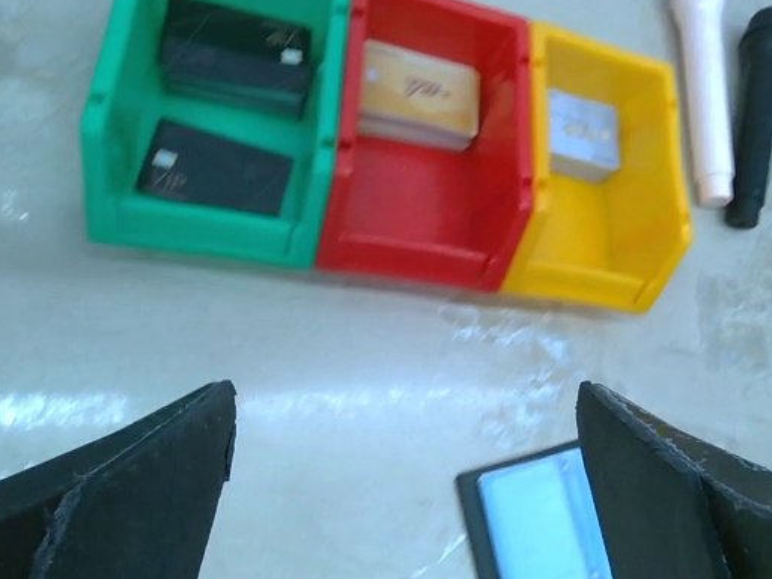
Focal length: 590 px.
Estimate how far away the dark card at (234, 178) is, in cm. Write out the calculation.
Physical span ≈ 8.2 cm
Edges: (149, 155), (284, 193)
Apparent span = sqrt((284 - 149)^2 + (193 - 155)^2) = 140 px
Depth = focal length * physical span / apparent span = 590 * 8.2 / 140 = 34.6 cm
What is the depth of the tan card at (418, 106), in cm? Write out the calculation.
Physical span ≈ 6.2 cm
Edges: (412, 143), (427, 56)
Apparent span = sqrt((427 - 412)^2 + (143 - 56)^2) = 88 px
Depth = focal length * physical span / apparent span = 590 * 6.2 / 88 = 41.6 cm
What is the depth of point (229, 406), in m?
0.143
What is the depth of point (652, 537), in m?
0.099
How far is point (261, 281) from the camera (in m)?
0.365
